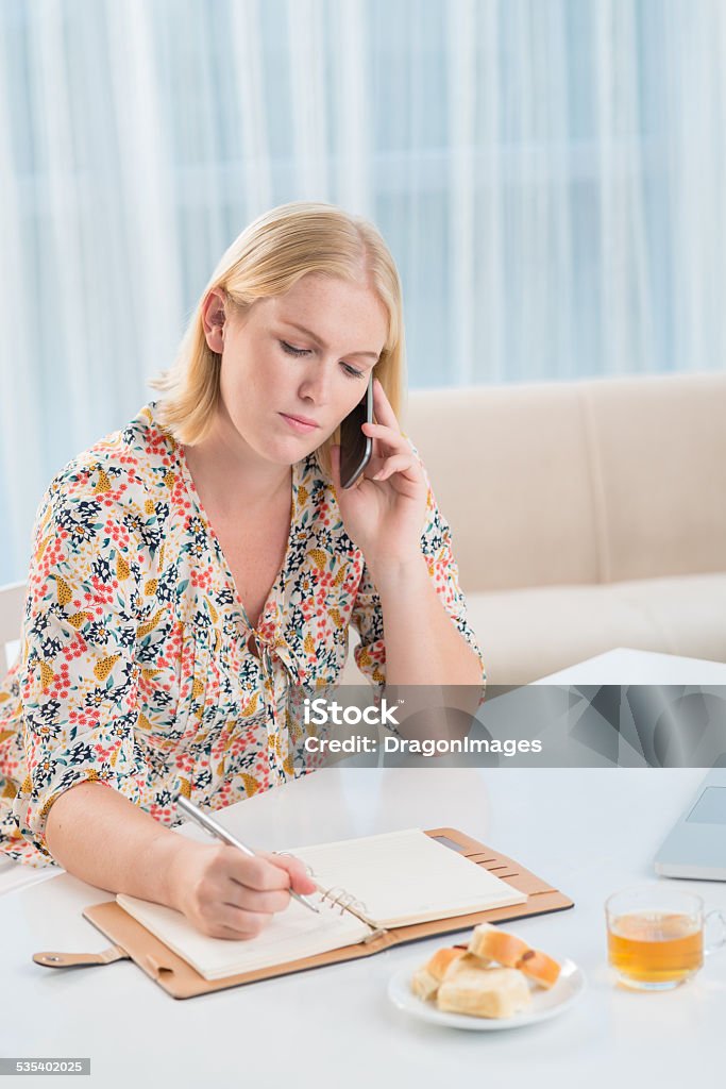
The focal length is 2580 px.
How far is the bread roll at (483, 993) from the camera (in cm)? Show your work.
Edge pixels: (437, 992), (531, 994)
Real span ≈ 7.7 cm
Span in the image = √((531 − 437)² + (994 − 992)²) = 94 px
Depth = focal length × real span / span in the image = 2580 × 7.7 / 94 = 211.3 cm
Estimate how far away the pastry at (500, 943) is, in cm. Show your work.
Edge pixels: (472, 934), (523, 958)
Real span ≈ 4.7 cm
Span in the image = √((523 − 472)² + (958 − 934)²) = 56 px
Depth = focal length × real span / span in the image = 2580 × 4.7 / 56 = 216.5 cm
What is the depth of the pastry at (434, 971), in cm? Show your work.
Edge pixels: (459, 946), (420, 1000)
Real span ≈ 5.5 cm
Span in the image = √((459 − 420)² + (1000 − 946)²) = 67 px
Depth = focal length × real span / span in the image = 2580 × 5.5 / 67 = 211.8 cm
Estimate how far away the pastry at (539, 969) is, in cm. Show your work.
Edge pixels: (522, 957), (557, 981)
Real span ≈ 3.5 cm
Span in the image = √((557 − 522)² + (981 − 957)²) = 42 px
Depth = focal length × real span / span in the image = 2580 × 3.5 / 42 = 215.0 cm
